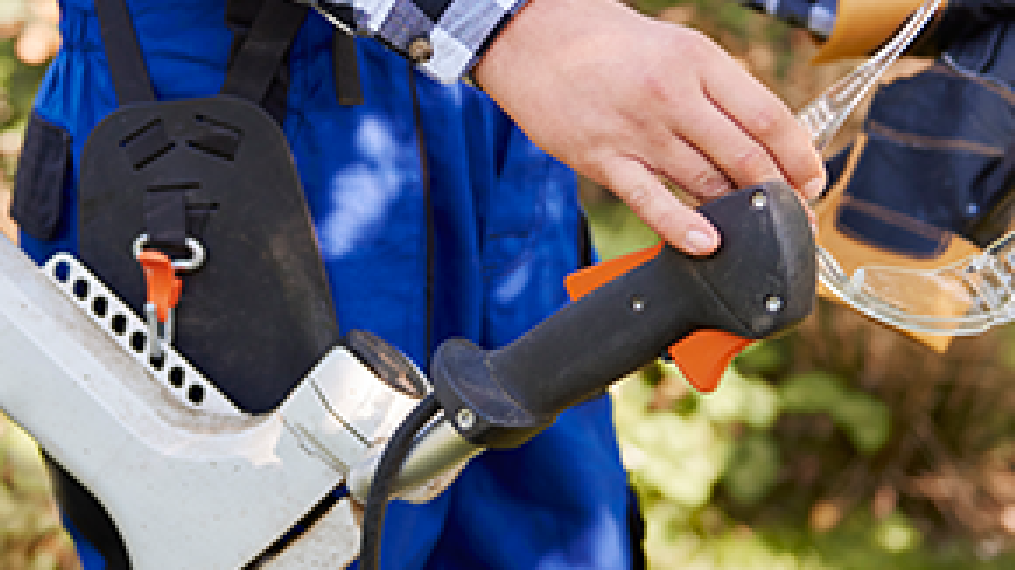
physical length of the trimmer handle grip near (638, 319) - 6.2 inches.
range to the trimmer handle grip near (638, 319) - 27.0 inches.
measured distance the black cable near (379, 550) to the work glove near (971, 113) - 15.4 inches.
